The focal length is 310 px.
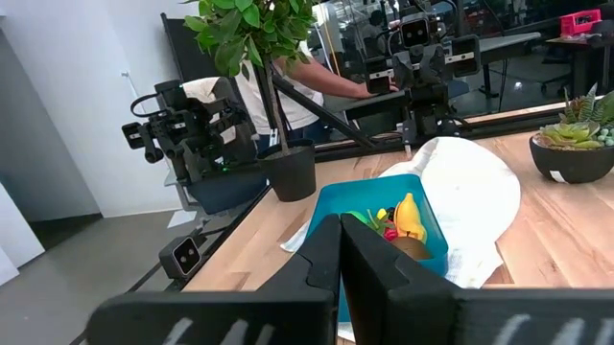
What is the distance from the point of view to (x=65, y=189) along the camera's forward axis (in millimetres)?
3479

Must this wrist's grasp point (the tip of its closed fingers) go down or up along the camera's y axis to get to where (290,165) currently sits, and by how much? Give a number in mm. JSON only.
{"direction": "up", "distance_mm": 34}

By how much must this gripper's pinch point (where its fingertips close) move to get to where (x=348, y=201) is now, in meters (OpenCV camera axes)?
(0.037, 0.020, 0.319)

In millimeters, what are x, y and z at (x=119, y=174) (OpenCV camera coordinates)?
(-2056, 15, 3280)

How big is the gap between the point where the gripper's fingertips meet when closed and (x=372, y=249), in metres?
0.033

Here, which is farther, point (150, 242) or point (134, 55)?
point (134, 55)

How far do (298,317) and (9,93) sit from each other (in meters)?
4.422

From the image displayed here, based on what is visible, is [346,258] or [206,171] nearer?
[346,258]

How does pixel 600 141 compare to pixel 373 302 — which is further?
pixel 600 141

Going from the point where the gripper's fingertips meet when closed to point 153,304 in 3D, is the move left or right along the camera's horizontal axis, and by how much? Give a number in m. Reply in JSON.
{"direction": "left", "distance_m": 0.029}

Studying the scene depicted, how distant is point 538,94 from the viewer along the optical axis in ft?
10.998

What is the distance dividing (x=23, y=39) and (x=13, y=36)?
0.095 meters

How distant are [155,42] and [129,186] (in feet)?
4.937

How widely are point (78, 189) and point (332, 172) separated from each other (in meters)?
3.841

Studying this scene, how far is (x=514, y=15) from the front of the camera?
3346 mm

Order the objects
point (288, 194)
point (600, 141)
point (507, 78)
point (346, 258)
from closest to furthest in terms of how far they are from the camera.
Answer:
point (346, 258), point (600, 141), point (288, 194), point (507, 78)

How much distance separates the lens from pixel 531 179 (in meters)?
0.474

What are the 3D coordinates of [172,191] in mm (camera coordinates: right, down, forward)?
(-1468, 184, 3227)

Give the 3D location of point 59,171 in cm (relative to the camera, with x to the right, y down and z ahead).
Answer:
(-280.2, -2.7, 339.6)

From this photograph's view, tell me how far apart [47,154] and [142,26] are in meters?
1.775

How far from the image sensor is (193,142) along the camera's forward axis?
880 mm

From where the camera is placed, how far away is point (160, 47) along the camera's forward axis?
3.087m

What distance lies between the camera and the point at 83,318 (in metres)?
1.877

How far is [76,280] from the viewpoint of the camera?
7.740ft

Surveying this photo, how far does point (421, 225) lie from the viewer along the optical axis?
1.110 feet

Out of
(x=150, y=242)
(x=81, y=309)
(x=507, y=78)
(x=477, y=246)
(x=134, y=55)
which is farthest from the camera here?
(x=507, y=78)

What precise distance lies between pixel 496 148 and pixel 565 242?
1.053 ft
